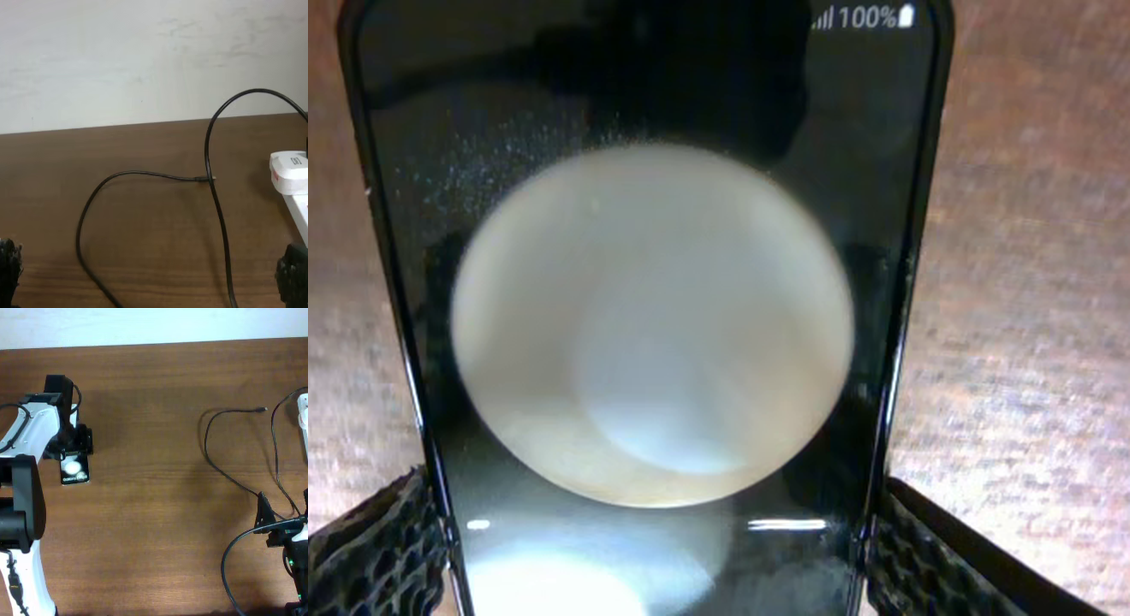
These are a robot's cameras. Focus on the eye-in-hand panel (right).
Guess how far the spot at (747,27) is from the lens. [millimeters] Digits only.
66
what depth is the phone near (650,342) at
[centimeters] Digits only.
7.2
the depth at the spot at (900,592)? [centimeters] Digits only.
8.8
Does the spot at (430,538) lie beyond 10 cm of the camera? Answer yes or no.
no
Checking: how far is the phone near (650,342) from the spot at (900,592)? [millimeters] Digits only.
56
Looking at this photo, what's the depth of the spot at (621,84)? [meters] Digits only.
0.066
